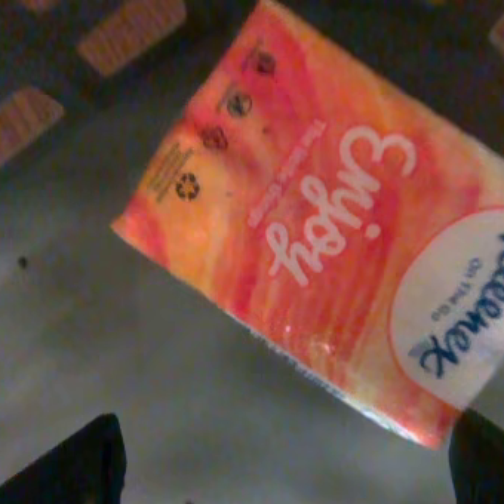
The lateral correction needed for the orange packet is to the right.
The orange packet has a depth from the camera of 8.1cm.
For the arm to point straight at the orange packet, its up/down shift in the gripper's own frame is 4.2cm up.
